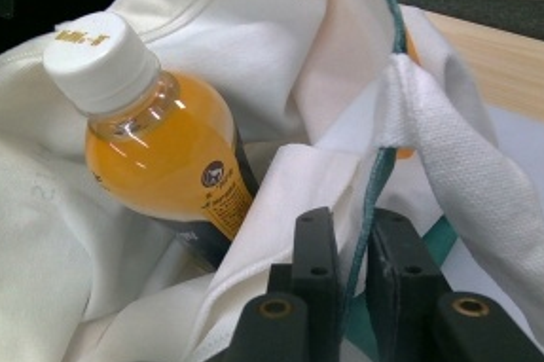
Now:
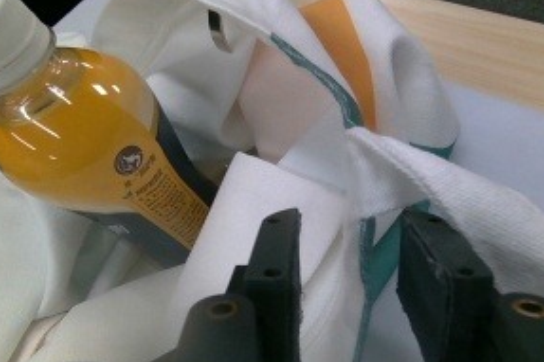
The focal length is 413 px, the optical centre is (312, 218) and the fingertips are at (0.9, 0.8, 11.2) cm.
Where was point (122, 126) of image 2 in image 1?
[210, 143]
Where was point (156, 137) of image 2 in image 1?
[234, 153]
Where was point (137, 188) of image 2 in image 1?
[214, 199]
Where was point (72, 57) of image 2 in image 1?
[171, 81]
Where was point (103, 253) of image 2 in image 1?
[156, 256]
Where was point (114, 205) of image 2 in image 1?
[192, 214]
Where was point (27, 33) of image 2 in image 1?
[142, 61]
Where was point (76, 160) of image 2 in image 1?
[169, 173]
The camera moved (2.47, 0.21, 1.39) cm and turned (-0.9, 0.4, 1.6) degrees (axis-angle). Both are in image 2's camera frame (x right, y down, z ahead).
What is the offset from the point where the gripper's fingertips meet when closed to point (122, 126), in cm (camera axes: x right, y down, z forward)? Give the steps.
Same point in image 1: (210, 143)
Lens distortion: small
With the camera's turn undone = (210, 143) rotated by (0.9, -0.4, -1.6) degrees = (204, 139)
Parallax in x = 204 − 122 = 82 px
Pixels from centre = 204 − 312 = -108 px
Depth = (focal length × move right − pixels from centre × move ahead) ÷ parallax = (413 × 2.47 − (-108) × 1.39) ÷ 82 = (1020.11 − (-150.12)) ÷ 82 = 1170.23 ÷ 82 = 14.3 cm
Right of the camera = (x − centre x) × depth ÷ focal length = (122 − 312) × 14.3 ÷ 413 = -6.6 cm
Down from the camera = (y − centre y) × depth ÷ focal length = (126 − 218) × 14.3 ÷ 413 = -3.2 cm
From the fingertips = (right, down, depth) − fingertips = (-6.6, -3.2, 14.3) − (0.9, 0.8, 11.2) = (-7.5, -4.0, 3.1) cm
Between the fingers? no
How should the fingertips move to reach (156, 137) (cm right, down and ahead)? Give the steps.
Same point in image 1: (234, 153)
Lens distortion: small
With the camera's turn undone = (234, 153) rotated by (0.9, -0.4, -1.6) degrees = (229, 148)
Parallax in x = 229 − 156 = 73 px
Pixels from centre = 229 − 312 = -83 px
Depth = (focal length × move right − pixels from centre × move ahead) ÷ parallax = (413 × 2.47 − (-83) × 1.39) ÷ 73 = (1020.11 − (-115.37)) ÷ 73 = 1135.48 ÷ 73 = 15.6 cm
Right of the camera = (x − centre x) × depth ÷ focal length = (156 − 312) × 15.6 ÷ 413 = -5.9 cm
Down from the camera = (y − centre y) × depth ÷ focal length = (137 − 218) × 15.6 ÷ 413 = -3.1 cm
From the fingertips = (right, down, depth) − fingertips = (-5.9, -3.1, 15.6) − (0.9, 0.8, 11.2) = (-6.8, -3.9, 4.4) cm
Between the fingers? no
